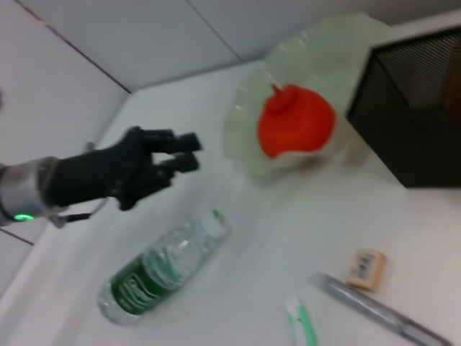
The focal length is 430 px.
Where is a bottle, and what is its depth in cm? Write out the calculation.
Pixel: (160, 270)
Edges: (105, 317), (223, 217)
Apparent size = √((223 − 105)² + (317 − 217)²) = 155 px
Physical size ≈ 18.0 cm
Depth = focal length × physical size ÷ apparent size = 430 × 18.0 ÷ 155 = 49.9 cm
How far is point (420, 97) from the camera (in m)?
0.380
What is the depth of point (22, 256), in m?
0.893
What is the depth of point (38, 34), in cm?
91.8
